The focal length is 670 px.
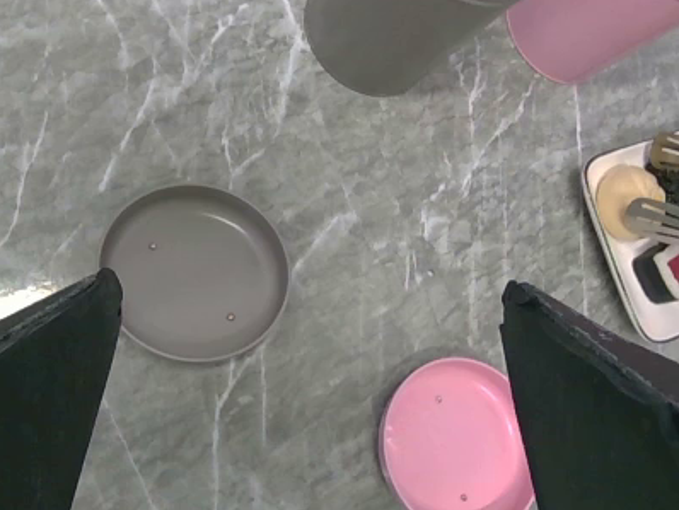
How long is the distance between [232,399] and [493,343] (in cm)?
19.6

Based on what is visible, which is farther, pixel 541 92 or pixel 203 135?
pixel 541 92

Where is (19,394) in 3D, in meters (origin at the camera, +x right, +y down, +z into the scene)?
(-0.050, 0.022, 0.106)

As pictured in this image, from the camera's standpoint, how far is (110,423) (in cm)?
38.7

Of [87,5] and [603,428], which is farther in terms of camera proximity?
[87,5]

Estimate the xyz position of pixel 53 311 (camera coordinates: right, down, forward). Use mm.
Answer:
(-51, 10, 120)

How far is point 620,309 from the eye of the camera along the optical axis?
54.4 centimetres

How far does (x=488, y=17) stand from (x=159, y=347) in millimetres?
276

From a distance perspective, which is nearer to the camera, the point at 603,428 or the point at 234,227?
the point at 603,428

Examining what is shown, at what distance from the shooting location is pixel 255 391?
42.2cm

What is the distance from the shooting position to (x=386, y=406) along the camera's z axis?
44.2 centimetres

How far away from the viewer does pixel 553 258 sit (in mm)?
527

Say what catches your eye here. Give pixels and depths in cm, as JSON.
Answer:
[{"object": "pink lid", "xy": [456, 444], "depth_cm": 45.7}, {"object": "grey lid", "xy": [197, 273], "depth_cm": 41.3}]

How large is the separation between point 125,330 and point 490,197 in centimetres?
28.9

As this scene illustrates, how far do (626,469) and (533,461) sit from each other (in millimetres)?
43

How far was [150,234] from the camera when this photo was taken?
1.331 feet

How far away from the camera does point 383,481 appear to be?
0.45 metres

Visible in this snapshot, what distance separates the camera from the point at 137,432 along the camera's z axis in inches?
15.44
